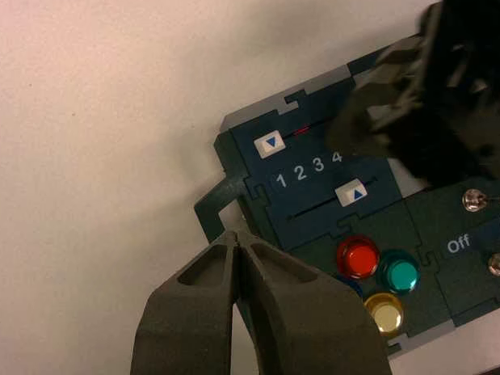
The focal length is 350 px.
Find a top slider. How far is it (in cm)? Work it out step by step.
Pixel: (270, 144)
Edge pixels: (256, 150), (281, 138)
Apparent size = √((281 − 256)² + (150 − 138)²) = 28 px
True size ≈ 2.1 cm
Depth = focal length × true size / apparent size = 350 × 2.1 / 28 = 26.2 cm
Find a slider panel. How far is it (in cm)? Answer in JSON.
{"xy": [313, 188], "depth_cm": 25.8}
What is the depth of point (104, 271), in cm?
33.9
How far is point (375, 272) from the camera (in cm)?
26.0
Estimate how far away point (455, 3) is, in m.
0.140
